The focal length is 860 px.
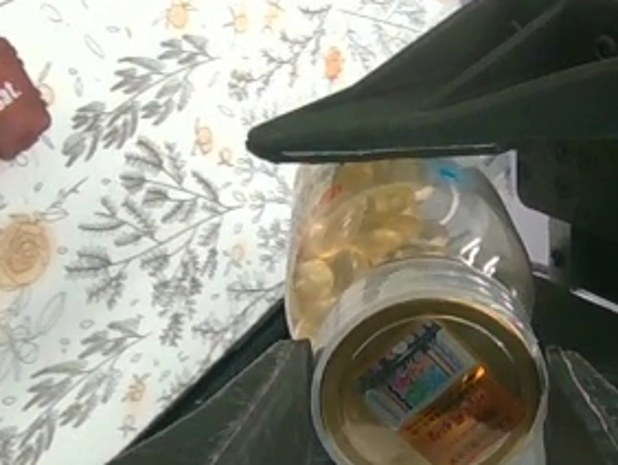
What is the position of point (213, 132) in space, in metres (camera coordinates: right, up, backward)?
(-0.048, 0.051, -0.460)

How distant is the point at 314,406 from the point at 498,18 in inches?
4.46

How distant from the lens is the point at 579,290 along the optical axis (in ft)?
0.747

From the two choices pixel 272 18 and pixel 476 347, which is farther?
pixel 272 18

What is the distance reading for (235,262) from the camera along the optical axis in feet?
1.584

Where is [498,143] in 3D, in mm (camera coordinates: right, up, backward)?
(38, 18, -171)

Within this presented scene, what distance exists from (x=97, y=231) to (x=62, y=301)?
35mm

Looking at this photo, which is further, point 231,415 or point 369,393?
point 369,393

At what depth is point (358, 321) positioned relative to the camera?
136 millimetres

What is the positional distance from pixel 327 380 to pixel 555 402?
0.121 ft

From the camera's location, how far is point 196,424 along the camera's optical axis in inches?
4.19

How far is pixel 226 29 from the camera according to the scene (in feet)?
1.513

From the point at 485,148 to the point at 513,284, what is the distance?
0.095 ft

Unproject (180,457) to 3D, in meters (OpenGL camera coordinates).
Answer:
(-0.014, -0.024, -0.095)

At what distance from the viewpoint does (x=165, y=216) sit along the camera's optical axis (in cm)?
43.5

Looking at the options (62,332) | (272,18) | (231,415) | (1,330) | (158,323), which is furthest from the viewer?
(272,18)

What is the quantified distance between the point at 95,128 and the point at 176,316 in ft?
0.347

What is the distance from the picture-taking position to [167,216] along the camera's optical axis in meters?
0.437

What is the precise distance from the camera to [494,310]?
0.441 feet

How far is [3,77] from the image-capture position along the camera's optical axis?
0.326 metres

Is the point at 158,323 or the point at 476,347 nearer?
the point at 476,347

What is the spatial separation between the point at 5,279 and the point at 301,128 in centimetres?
22.1

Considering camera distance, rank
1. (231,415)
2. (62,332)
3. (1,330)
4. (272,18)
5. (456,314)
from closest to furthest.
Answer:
(231,415)
(456,314)
(1,330)
(62,332)
(272,18)
